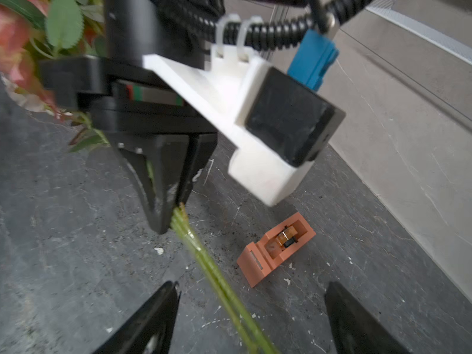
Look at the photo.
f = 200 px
Query: Hit the bouquet from its left side, as seen in the image: would it move toward the picture's middle?
(A) no (B) yes
Result: (B)
Query: With a depth crop keeping only points farther than some threshold, which of the orange dispenser or the bouquet could be kept while the other is removed?
(A) the bouquet (B) the orange dispenser
Result: (B)
Query: If the bouquet and the orange dispenser swapped places, on which side of the bouquet would the orange dispenser then be in the image, left or right?
(A) right (B) left
Result: (B)
Query: With a gradient filter shading the lower part of the frame, which of the bouquet or the orange dispenser receives heavier shading?
(A) the bouquet (B) the orange dispenser
Result: (B)
Query: Which of the orange dispenser or the bouquet would a wiper moving upward from the image's bottom border reach sooner?
(A) the orange dispenser (B) the bouquet
Result: (A)
